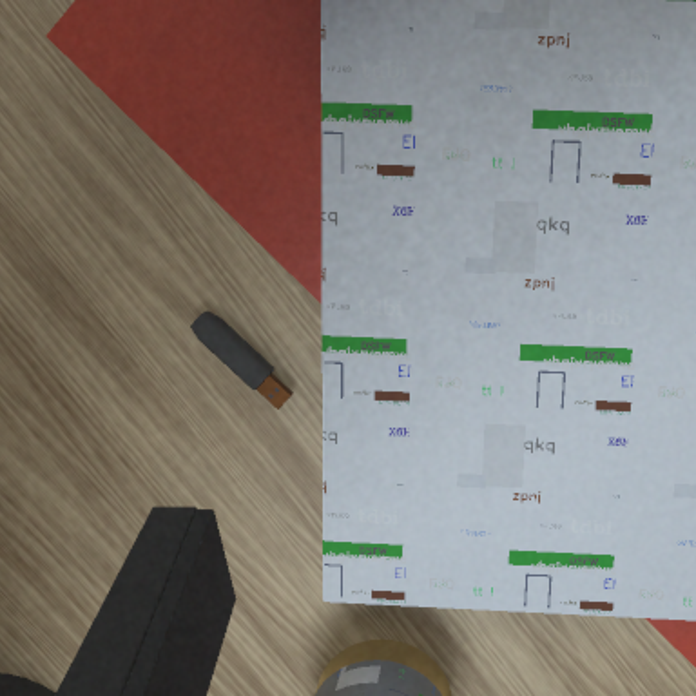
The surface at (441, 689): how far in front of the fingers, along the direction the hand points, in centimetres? 12.3 cm
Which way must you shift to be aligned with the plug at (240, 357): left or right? Left
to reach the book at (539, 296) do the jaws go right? Yes
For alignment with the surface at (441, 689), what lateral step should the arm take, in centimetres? Left by 1.2 cm
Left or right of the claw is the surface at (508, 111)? Right
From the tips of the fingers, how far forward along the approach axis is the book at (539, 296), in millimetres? 181 mm
